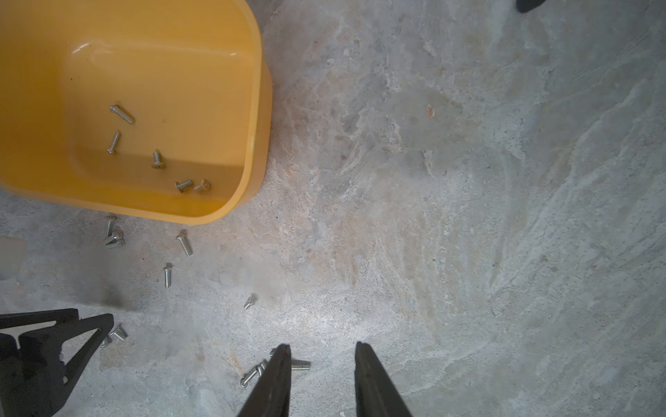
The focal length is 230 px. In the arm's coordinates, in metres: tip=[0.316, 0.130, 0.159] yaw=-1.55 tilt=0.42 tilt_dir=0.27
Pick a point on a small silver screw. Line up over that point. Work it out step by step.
Small silver screw: pixel (204, 186)
Where the gripper would land: (340, 265)
Gap right in the image ≈ -0.139 m
Gap up in the image ≈ 0.075 m
Image right, in the arm's axes = (cos(yaw), sin(yaw)) = (cos(-1.55), sin(-1.55)) = (0.021, -1.000)
Image up, in the arm's axes = (-sin(yaw), cos(yaw)) = (1.000, 0.021)
Move = gap right × image right + gap up × image up = -0.139 × (0.021, -1.000) + 0.075 × (1.000, 0.021) = (0.072, 0.141) m
Target = tip + move = (0.316, 0.130) + (0.072, 0.141) = (0.388, 0.271) m
Distance to move = √(0.072² + 0.141²) = 0.158 m
Lined up before the move (within 0.02 m)? 0.158 ≥ 0.02, so no
